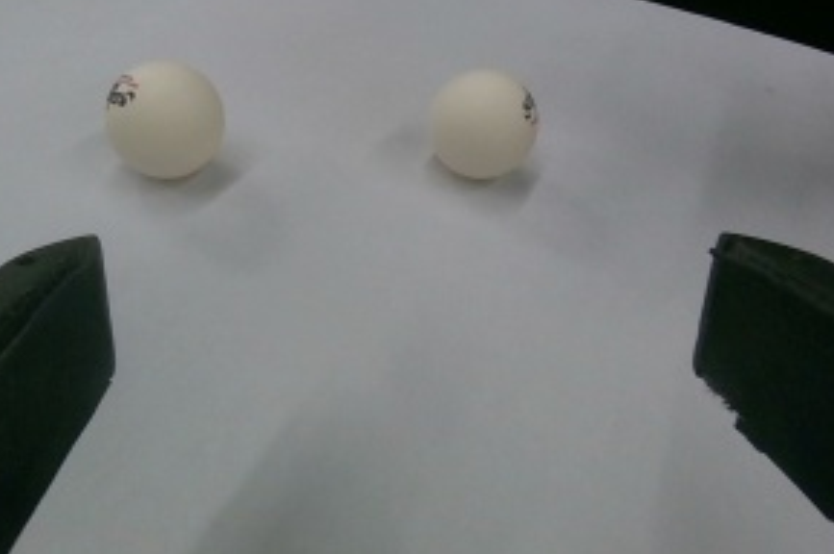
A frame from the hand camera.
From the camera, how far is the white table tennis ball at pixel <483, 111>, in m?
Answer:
about 0.215 m
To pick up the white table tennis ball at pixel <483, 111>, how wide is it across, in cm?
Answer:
about 3.7 cm
